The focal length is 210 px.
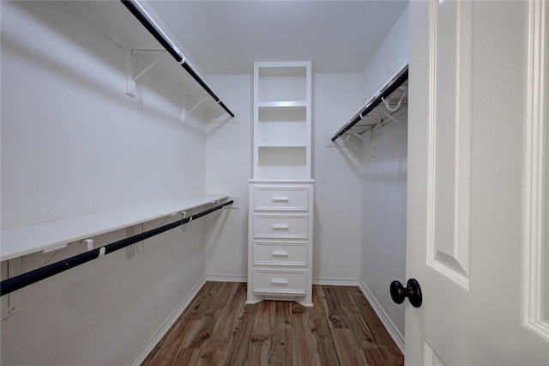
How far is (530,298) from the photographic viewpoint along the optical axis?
0.27 metres

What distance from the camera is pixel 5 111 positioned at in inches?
26.7

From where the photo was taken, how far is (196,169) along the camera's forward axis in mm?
2102

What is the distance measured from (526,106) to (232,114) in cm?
214

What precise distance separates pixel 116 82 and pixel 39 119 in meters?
0.44

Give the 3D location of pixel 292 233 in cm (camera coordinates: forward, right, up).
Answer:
(189, 16, -45)

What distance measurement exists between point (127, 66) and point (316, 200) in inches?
73.9

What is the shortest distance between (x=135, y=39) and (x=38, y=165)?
0.75 metres

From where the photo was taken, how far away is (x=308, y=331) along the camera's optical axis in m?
1.56

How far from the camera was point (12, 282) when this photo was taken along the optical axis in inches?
20.1

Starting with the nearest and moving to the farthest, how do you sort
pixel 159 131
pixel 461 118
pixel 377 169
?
1. pixel 461 118
2. pixel 159 131
3. pixel 377 169

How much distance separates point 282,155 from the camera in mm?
2303

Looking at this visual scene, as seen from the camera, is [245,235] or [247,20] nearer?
[247,20]

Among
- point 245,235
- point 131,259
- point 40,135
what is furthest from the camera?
point 245,235

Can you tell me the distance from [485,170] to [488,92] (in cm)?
12

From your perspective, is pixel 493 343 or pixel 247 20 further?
pixel 247 20

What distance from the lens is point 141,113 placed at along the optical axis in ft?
4.26

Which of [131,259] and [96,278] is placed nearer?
[96,278]

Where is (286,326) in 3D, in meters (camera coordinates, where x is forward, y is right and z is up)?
(1.61, 0.09, -1.08)

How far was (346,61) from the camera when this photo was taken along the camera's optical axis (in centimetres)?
205

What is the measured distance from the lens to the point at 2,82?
2.19ft

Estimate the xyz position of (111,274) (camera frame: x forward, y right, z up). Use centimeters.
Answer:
(107, -81, -46)

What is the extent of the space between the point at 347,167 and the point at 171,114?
5.67 feet
